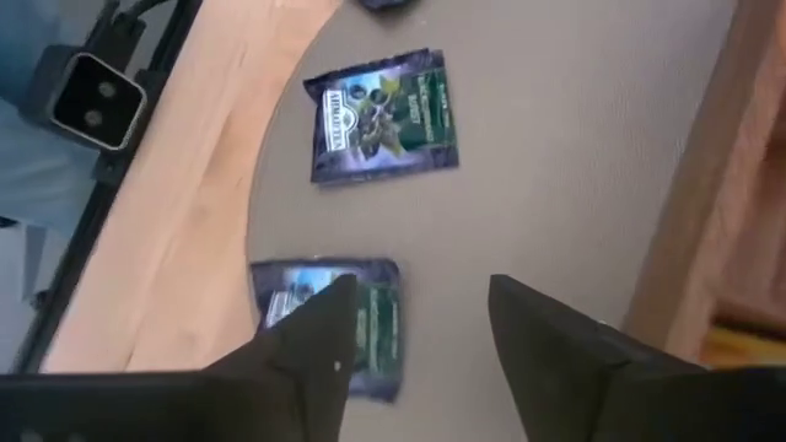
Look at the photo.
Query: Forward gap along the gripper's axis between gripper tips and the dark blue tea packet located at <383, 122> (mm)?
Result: Approximately 116 millimetres.
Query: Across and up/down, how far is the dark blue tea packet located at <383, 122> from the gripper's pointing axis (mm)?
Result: Left: 14 millimetres, then up: 32 millimetres.
